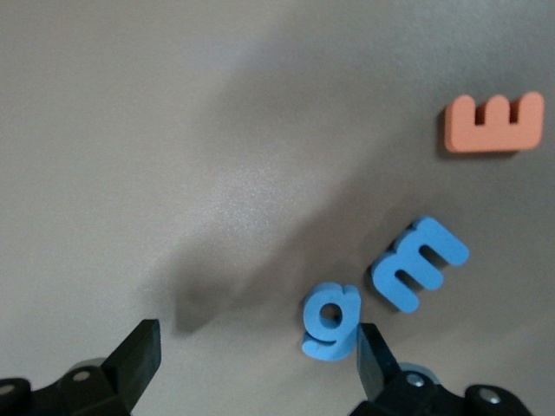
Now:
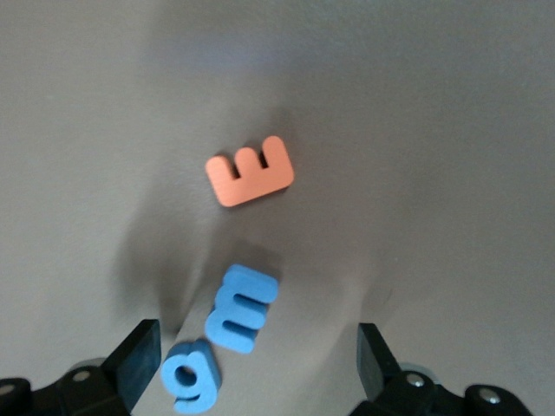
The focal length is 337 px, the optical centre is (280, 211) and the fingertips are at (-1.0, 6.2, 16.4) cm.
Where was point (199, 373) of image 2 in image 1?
[345, 318]
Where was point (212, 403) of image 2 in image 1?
[345, 353]
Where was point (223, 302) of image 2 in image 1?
[408, 249]
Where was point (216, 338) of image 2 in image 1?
[381, 285]
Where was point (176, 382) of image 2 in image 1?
[318, 319]
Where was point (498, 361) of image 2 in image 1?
out of view
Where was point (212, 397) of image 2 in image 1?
[349, 347]
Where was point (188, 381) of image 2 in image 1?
[330, 322]
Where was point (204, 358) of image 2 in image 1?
[358, 302]
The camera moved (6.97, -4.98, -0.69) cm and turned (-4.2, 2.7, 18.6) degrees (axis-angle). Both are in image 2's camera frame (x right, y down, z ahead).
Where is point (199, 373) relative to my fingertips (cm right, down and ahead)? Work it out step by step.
Same point in image 1: (345, 318)
Lens distortion: small
Corrected for the turn = (345, 318) rotated by (4.2, -2.7, -18.6) degrees = (354, 268)
Parallax in x = 354 − 199 = 155 px
Pixels from centre = 354 − 280 = 74 px
Depth = (focal length × move right − pixels from centre × move ahead) / parallax = (337 × 6.97 − 74 × (-0.69)) / 155 = (2348.89 − (-51.06)) / 155 = 2399.95 / 155 = 15.5 cm
Right of the camera = (x − centre x) × depth / focal length = (199 − 280) × 15.5 / 337 = -3.7 cm
Down from the camera = (y − centre y) × depth / focal length = (373 − 211) × 15.5 / 337 = 7.5 cm
Offset = (right, down, depth) − fingertips = (-3.7, 7.5, 15.5) − (-1.0, 6.2, 16.4) = (-2.7, 1.3, -0.9) cm
Between the fingers? maybe
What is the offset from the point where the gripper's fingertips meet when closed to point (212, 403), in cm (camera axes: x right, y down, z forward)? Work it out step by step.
Same point in image 1: (345, 353)
Lens distortion: small
Corrected for the turn = (345, 353) rotated by (4.2, -2.7, -18.6) degrees = (364, 299)
Parallax in x = 364 − 212 = 152 px
Pixels from centre = 364 − 280 = 84 px
Depth = (focal length × move right − pixels from centre × move ahead) / parallax = (337 × 6.97 − 84 × (-0.69)) / 152 = (2348.89 − (-57.96)) / 152 = 2406.85 / 152 = 15.8 cm
Right of the camera = (x − centre x) × depth / focal length = (212 − 280) × 15.8 / 337 = -3.2 cm
Down from the camera = (y − centre y) × depth / focal length = (403 − 211) × 15.8 / 337 = 9.0 cm
Offset = (right, down, depth) − fingertips = (-3.2, 9.0, 15.8) − (-1.0, 6.2, 16.4) = (-2.2, 2.8, -0.6) cm
Between the fingers? no
